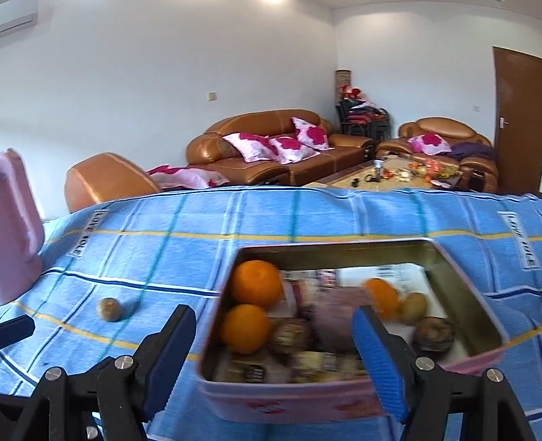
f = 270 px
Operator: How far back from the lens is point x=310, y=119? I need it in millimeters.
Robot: 3248
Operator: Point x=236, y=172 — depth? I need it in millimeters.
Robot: 1953
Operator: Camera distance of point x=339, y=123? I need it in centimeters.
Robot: 400
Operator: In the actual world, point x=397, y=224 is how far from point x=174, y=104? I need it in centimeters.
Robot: 250
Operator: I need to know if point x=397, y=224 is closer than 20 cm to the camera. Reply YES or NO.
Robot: NO
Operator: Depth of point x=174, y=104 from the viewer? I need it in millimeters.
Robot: 2251
